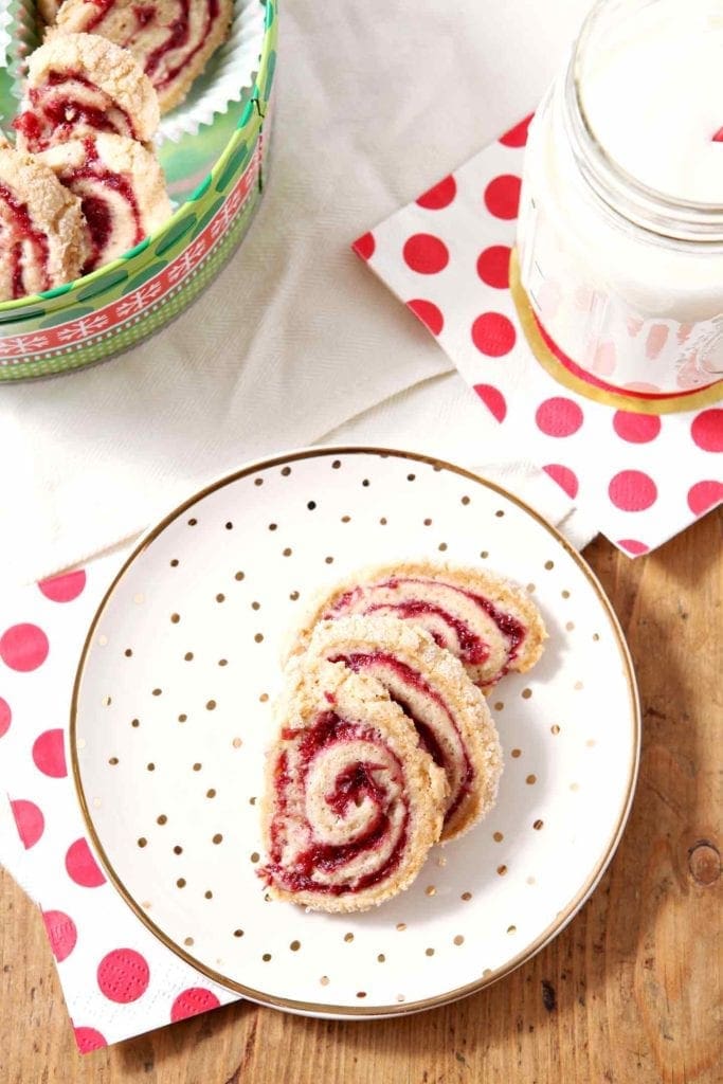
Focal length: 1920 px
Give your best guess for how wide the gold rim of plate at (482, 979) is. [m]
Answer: Roughly 0.162 metres.
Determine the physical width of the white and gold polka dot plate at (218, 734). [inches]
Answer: Roughly 6.5 inches.
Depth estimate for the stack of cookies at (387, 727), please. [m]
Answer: Roughly 0.535 metres.
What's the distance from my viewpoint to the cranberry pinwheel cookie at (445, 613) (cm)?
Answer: Roughly 55.7 centimetres.
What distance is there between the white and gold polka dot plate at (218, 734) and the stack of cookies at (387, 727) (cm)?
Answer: Roughly 5.8 centimetres.
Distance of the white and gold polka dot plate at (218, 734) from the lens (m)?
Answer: Roughly 0.565 metres.
